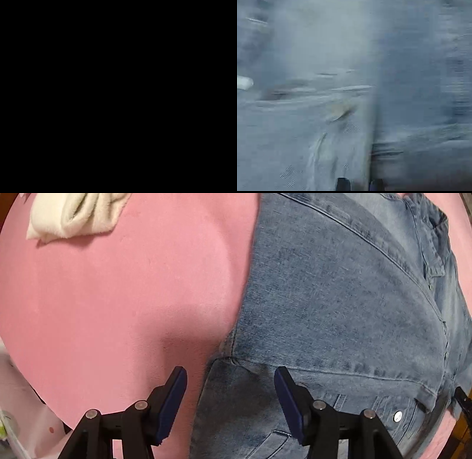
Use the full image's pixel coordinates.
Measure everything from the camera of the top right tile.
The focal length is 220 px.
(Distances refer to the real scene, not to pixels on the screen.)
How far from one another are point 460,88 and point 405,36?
6.8 centimetres

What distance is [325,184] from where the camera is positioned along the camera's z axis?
0.600 ft

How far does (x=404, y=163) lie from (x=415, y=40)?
0.363 feet

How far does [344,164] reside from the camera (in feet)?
0.60

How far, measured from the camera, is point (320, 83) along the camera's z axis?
0.682 ft

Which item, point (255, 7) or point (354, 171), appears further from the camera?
point (255, 7)

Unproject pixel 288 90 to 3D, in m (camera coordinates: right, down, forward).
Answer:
(-0.065, -0.006, 0.213)

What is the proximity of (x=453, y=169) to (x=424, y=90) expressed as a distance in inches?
2.87

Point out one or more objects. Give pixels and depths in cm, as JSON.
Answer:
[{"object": "jacket", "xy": [349, 65], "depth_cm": 20.5}]

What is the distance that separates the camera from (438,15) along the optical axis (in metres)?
0.19

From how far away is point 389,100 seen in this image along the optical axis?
192mm

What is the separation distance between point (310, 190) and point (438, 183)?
0.383ft

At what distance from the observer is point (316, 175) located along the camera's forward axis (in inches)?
7.42

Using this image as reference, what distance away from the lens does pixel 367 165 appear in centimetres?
18.0

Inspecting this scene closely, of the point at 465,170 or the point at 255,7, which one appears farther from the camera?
the point at 255,7

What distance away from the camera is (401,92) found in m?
0.19

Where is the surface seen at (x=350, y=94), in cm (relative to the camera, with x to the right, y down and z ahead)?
(-0.3, -0.1, 19.8)

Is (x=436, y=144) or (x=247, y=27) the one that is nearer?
(x=436, y=144)
